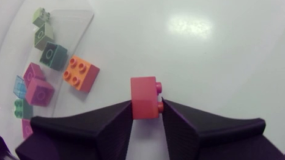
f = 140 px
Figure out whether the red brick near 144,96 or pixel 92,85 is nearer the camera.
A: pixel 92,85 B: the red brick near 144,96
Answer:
B
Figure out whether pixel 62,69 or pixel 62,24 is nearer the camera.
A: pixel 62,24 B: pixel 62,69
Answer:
A
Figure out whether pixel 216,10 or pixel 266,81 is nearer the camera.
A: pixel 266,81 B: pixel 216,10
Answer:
A
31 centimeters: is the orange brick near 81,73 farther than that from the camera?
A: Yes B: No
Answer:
B
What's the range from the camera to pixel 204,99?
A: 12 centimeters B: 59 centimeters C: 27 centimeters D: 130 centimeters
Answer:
A
